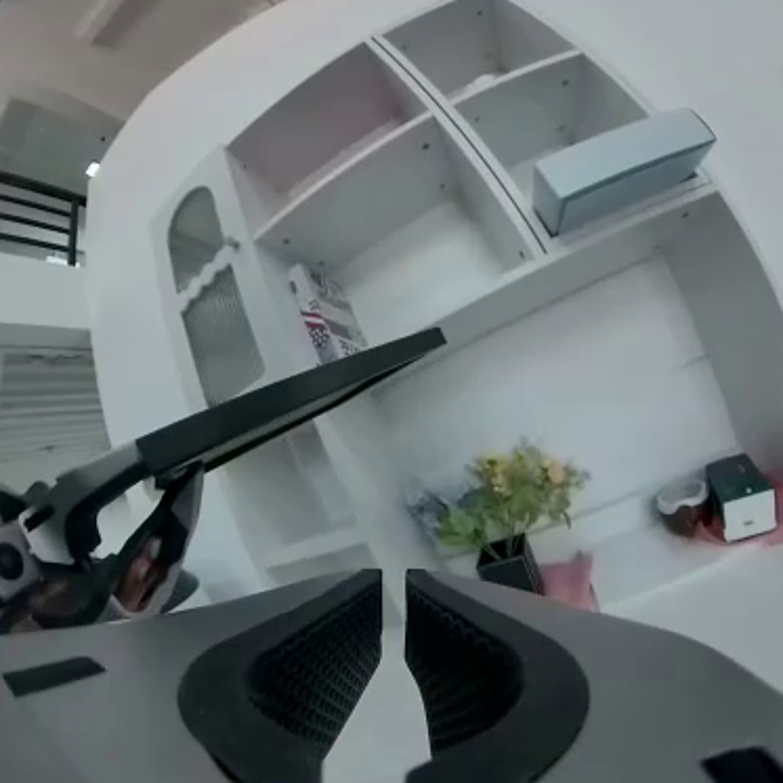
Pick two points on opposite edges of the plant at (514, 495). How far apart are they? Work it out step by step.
Actual span: about 30.5 cm
Edges: (434, 532), (576, 467)
Span in the image = sqrt((576 - 434)^2 + (532 - 467)^2) = 156 px
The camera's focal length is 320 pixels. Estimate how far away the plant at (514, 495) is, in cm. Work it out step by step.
Distance = focal length * actual span / span in the image = 320 * 30.5 / 156 = 62.6 cm
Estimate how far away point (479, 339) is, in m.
0.655
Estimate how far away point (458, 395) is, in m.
0.678
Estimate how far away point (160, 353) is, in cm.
105.4
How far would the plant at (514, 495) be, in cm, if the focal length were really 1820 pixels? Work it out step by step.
Distance = focal length * actual span / span in the image = 1820 * 30.5 / 156 = 355.8 cm
